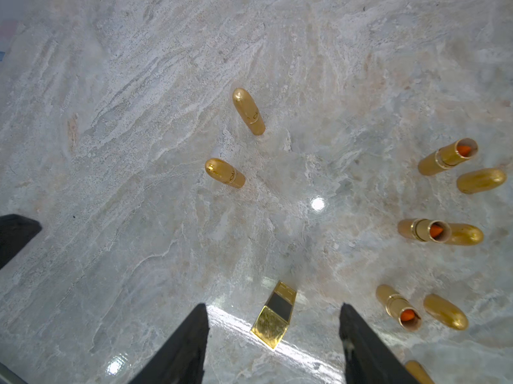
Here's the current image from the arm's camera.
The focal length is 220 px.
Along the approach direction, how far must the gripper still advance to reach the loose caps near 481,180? 11.4 centimetres
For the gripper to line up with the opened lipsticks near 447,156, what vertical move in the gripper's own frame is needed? up 3.2 centimetres
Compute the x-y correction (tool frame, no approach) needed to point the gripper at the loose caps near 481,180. right 18.1 centimetres and up 1.2 centimetres
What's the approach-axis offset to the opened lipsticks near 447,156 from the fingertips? 11.4 centimetres
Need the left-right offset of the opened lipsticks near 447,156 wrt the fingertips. right 14.3 centimetres
